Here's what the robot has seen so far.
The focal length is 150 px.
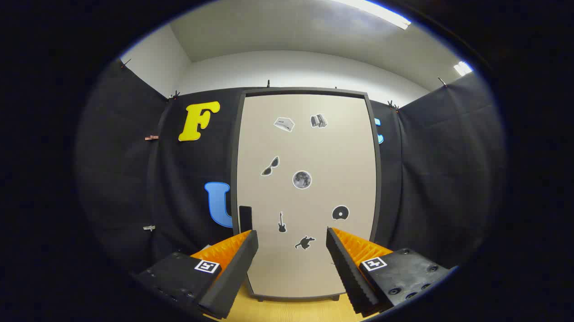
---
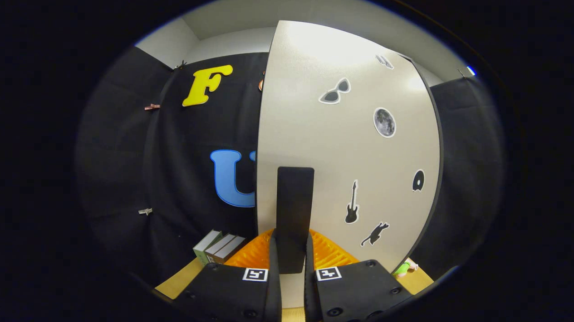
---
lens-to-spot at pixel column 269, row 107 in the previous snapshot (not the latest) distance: 12.6 in
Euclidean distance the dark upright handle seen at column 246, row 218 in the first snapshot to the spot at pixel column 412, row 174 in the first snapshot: 43.5 in
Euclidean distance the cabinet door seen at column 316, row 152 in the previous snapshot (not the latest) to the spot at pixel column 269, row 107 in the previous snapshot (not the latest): 6.1 in
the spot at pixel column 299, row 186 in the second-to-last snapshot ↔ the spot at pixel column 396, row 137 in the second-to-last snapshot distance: 39.7 in
